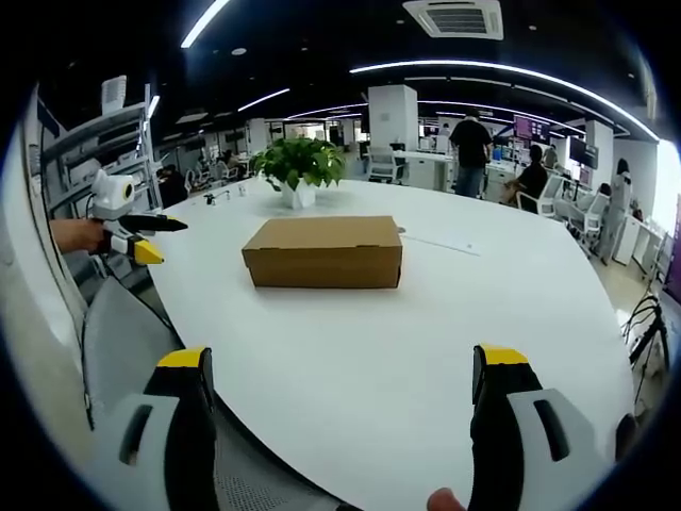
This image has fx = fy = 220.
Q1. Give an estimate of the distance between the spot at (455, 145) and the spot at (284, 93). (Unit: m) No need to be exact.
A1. 4.56 meters

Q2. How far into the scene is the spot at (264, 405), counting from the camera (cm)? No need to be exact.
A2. 22 centimeters

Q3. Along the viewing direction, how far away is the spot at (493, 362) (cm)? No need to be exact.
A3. 8 centimeters

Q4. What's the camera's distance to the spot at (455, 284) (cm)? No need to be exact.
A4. 41 centimeters

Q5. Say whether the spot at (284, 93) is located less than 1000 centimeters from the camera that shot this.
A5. yep

